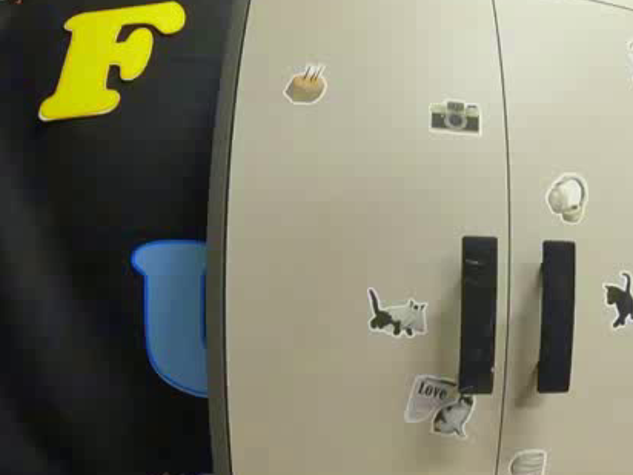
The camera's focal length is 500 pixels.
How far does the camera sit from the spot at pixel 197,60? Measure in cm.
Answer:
90.3 cm
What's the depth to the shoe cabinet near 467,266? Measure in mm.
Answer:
379 mm
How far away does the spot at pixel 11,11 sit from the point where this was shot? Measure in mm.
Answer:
885 mm
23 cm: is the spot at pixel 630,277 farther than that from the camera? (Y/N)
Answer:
Y
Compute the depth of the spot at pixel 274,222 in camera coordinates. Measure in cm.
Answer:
43.2 cm
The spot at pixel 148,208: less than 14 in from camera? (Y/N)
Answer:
N
